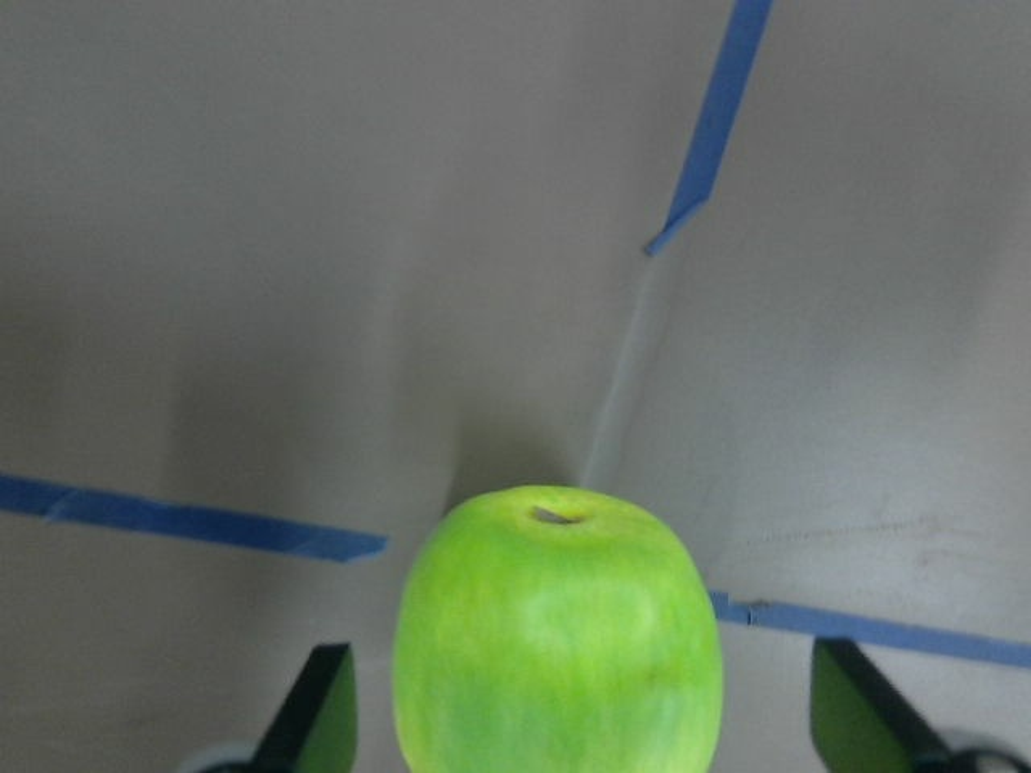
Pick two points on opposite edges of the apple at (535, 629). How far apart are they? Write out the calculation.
Physical span ≈ 7.2 cm
Endpoints: (397, 629), (716, 629)
Span in the image = 716 − 397 = 319 px
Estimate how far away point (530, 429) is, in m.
0.202
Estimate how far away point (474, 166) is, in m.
0.179
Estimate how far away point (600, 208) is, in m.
0.188
